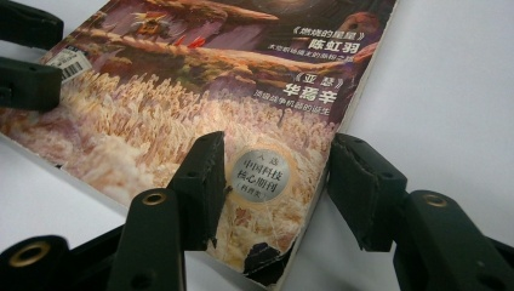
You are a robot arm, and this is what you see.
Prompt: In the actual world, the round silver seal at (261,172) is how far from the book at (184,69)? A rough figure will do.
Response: 3 inches

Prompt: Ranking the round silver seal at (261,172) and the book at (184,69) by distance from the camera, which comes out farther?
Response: The book

